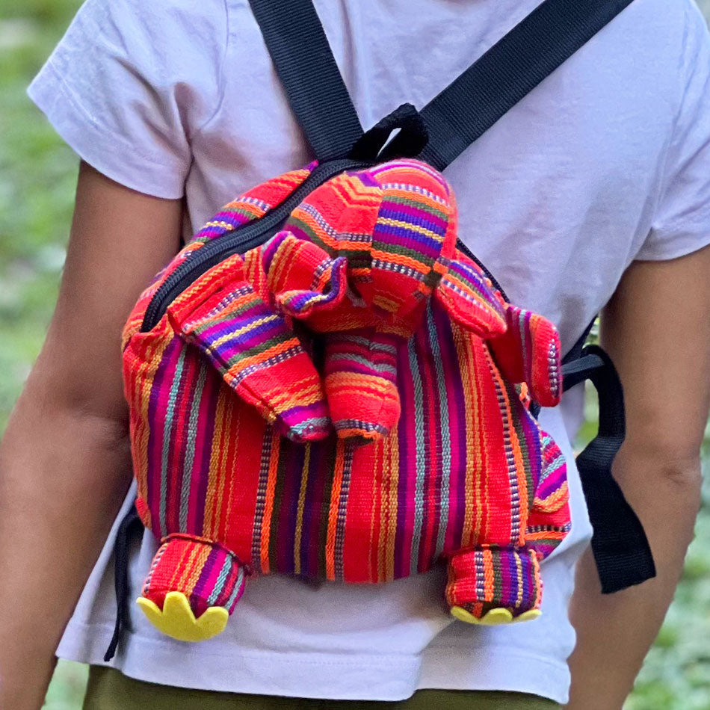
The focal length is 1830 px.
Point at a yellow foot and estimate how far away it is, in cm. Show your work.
Location: (184, 618)
Opposite edges: (138, 605), (223, 627)
Apparent size = sqrt((223 - 138)**2 + (627 - 605)**2) = 88 px
Actual size ~ 5.4 cm
Distance = focal length * actual size / apparent size = 1830 * 5.4 / 88 = 112.3 cm
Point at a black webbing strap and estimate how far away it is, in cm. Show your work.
Location: (600, 482)
Opposite edges: (589, 345), (625, 587)
Apparent size = sqrt((625 - 589)**2 + (587 - 345)**2) = 245 px
Actual size ~ 17.5 cm
Distance = focal length * actual size / apparent size = 1830 * 17.5 / 245 = 130.7 cm
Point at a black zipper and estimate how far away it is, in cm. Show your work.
Location: (254, 240)
Opposite edges: (146, 309), (460, 240)
Apparent size = sqrt((460 - 146)**2 + (309 - 240)**2) = 321 px
Actual size ~ 19.4 cm
Distance = focal length * actual size / apparent size = 1830 * 19.4 / 321 = 110.6 cm
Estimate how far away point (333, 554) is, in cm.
111.7
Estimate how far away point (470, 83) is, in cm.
116.3
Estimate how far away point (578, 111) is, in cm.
117.9
